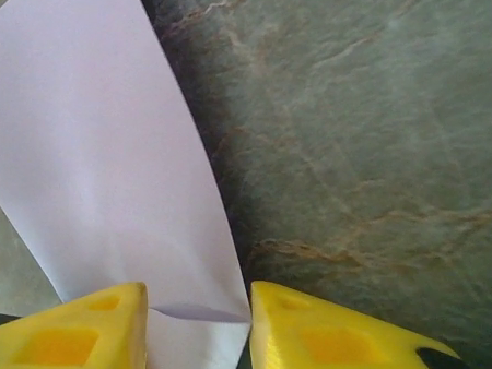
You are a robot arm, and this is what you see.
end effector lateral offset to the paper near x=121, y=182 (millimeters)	left 21
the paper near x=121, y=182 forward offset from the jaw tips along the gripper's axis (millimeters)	33
